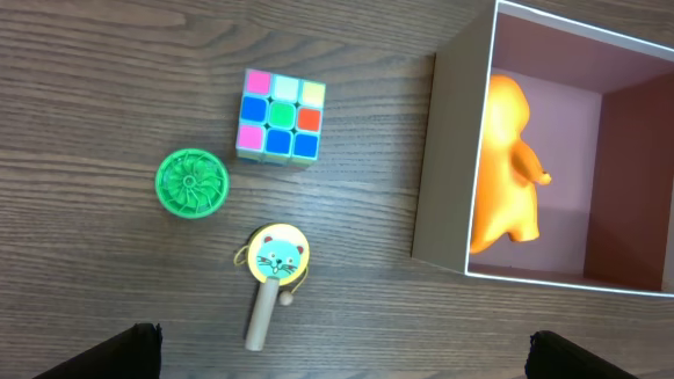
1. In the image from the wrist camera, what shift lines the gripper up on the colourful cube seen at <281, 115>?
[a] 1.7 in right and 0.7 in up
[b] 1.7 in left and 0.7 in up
b
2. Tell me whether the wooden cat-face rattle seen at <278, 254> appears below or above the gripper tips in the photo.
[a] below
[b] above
b
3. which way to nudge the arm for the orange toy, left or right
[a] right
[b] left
a
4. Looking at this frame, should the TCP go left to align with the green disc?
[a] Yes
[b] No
a
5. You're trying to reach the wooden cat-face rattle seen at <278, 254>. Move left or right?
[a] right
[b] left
b
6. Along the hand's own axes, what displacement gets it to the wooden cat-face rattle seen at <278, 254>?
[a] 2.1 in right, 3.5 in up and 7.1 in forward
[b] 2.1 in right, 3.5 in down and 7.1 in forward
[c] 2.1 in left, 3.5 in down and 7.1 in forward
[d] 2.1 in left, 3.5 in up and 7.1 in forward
c
